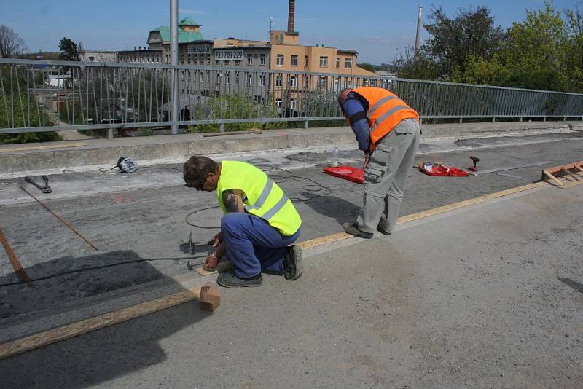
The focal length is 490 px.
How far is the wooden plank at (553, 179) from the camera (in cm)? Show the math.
Endpoints: (542, 171), (563, 186)
Physical size ~ 45.0 cm
Apparent size = sqrt((563 - 542)**2 + (186 - 171)**2) = 26 px
Distance = focal length * physical size / apparent size = 490 * 45.0 / 26 = 848.1 cm
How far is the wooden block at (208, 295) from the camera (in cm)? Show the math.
Endpoints: (208, 283), (208, 311)
Physical size ~ 19.4 cm
Apparent size = 311 - 283 = 28 px
Distance = focal length * physical size / apparent size = 490 * 19.4 / 28 = 339.5 cm
